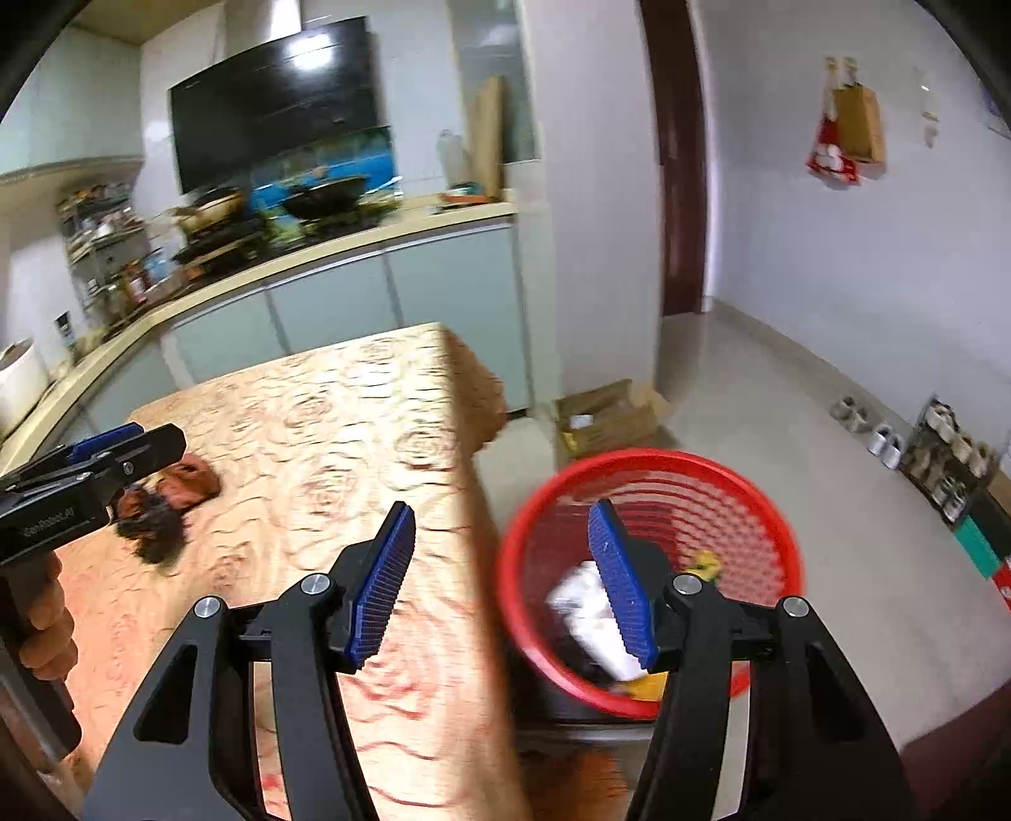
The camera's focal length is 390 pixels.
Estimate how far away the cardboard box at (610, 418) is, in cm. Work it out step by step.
True size ≈ 34.0 cm
Edge pixels: (555, 432), (670, 404)
Size in the image = sqrt((670 - 555)^2 + (432 - 404)^2) = 118 px
Depth = focal length * true size / size in the image = 390 * 34.0 / 118 = 112.4 cm
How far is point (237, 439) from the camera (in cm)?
37.7
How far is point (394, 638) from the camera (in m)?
0.191
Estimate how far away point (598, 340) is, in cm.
102.8
